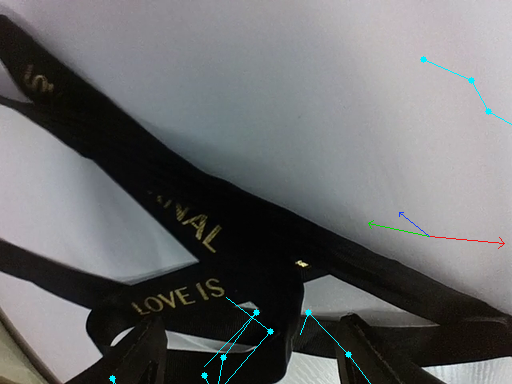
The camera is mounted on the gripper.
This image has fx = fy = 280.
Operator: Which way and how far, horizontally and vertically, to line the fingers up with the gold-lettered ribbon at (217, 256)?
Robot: 1.5 centimeters left, then 1.8 centimeters up
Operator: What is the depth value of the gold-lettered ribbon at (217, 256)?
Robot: 10.6 centimeters
